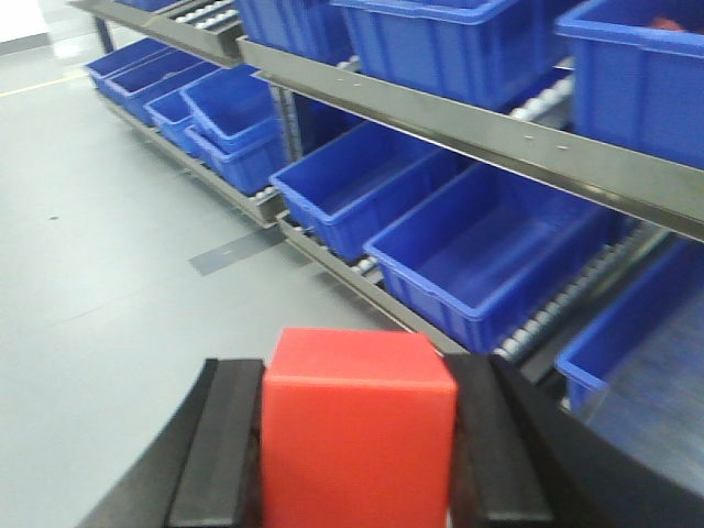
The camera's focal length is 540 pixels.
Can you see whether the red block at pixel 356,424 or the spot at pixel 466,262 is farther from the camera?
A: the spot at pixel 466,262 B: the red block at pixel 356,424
A
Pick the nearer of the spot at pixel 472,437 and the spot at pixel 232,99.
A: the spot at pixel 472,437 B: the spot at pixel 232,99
A
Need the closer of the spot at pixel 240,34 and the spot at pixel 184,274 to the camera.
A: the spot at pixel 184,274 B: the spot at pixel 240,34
B
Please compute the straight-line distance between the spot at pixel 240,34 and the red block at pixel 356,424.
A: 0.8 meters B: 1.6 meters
B
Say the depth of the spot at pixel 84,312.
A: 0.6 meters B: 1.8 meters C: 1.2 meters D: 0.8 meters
B
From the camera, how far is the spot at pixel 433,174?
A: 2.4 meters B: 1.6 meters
B
